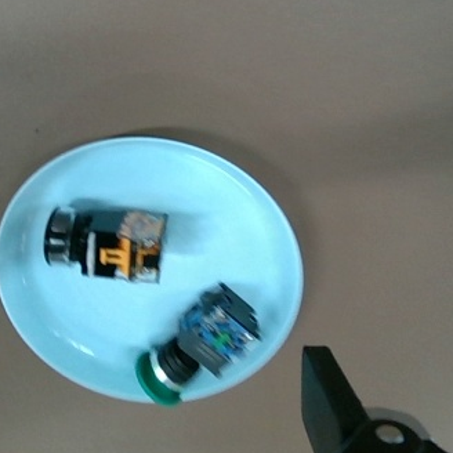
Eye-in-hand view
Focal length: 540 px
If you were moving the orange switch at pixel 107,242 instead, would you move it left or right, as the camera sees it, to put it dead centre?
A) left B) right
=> B) right
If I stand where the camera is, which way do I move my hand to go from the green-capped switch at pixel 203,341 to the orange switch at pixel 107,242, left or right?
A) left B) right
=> A) left
